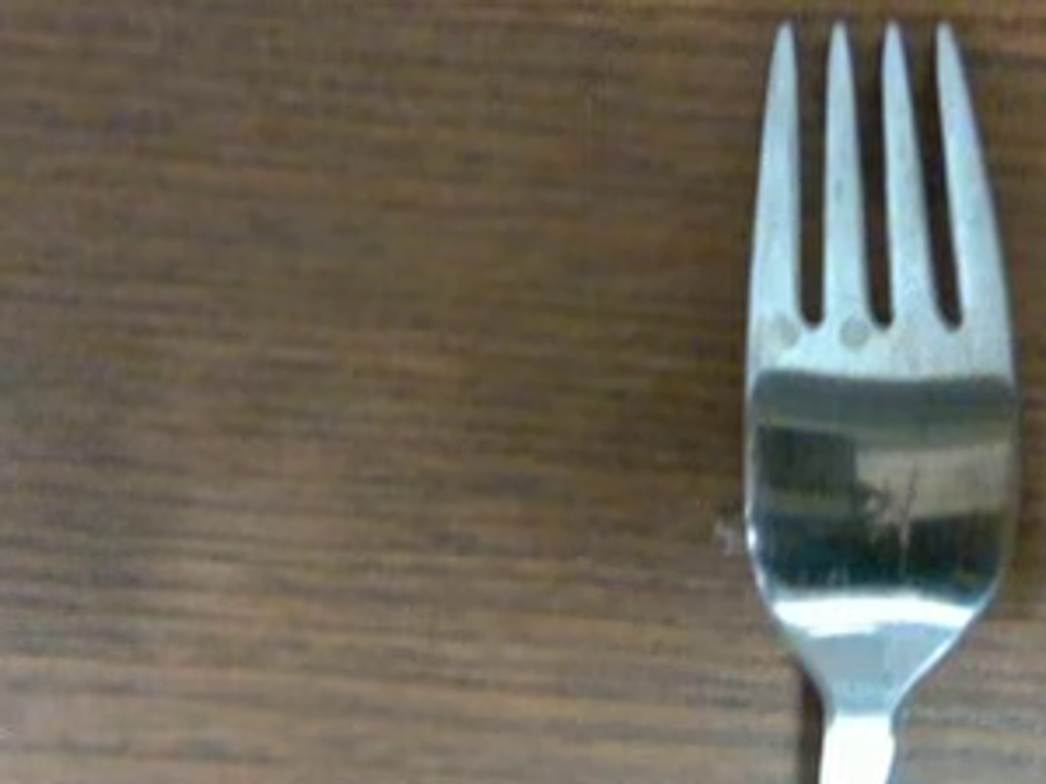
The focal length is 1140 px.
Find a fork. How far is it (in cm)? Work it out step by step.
Location: (883, 400)
Opposite edges: (757, 579), (998, 579)
Apparent size = 998 - 757 = 241 px
Real size ≈ 2.4 cm
Depth = focal length · real size / apparent size = 1140 · 2.4 / 241 = 11.4 cm
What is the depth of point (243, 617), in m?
0.125
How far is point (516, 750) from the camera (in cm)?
12.7
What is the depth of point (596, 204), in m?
0.121
